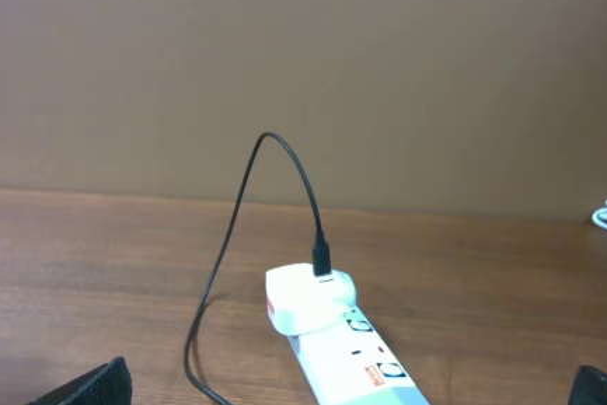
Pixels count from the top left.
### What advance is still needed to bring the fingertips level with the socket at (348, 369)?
0.179 metres

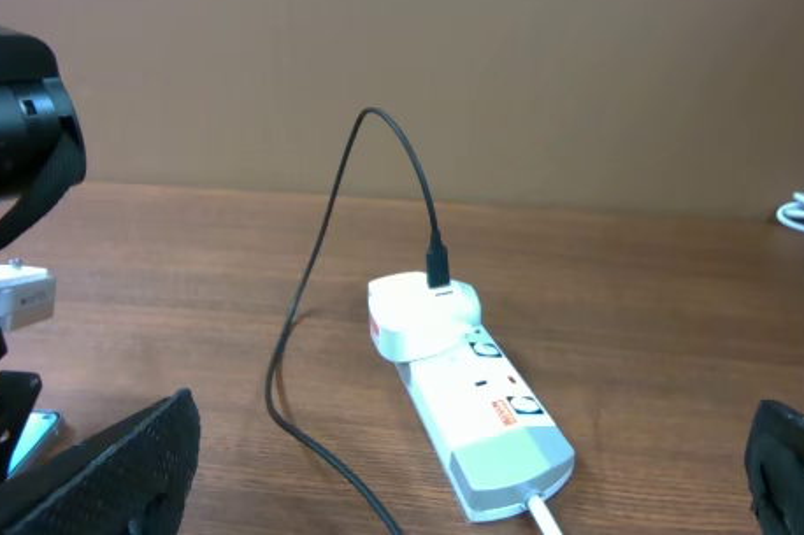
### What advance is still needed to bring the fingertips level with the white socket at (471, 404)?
0.179 metres

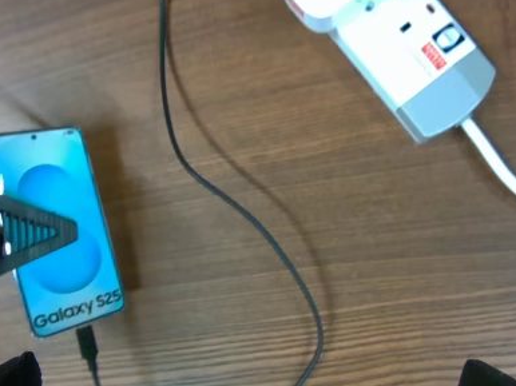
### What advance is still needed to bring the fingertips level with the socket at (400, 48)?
0.240 metres

